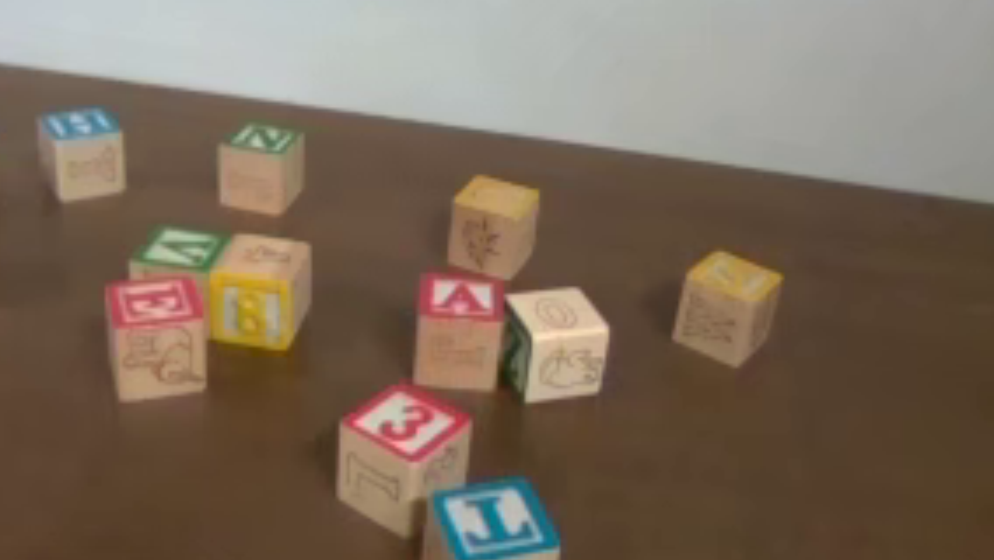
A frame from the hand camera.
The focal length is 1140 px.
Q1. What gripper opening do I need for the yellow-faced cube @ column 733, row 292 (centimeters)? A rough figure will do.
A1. 4 centimeters

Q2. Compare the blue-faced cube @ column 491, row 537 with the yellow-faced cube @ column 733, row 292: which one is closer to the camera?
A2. the blue-faced cube

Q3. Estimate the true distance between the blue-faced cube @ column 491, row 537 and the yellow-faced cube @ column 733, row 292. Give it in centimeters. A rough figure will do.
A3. 18 centimeters

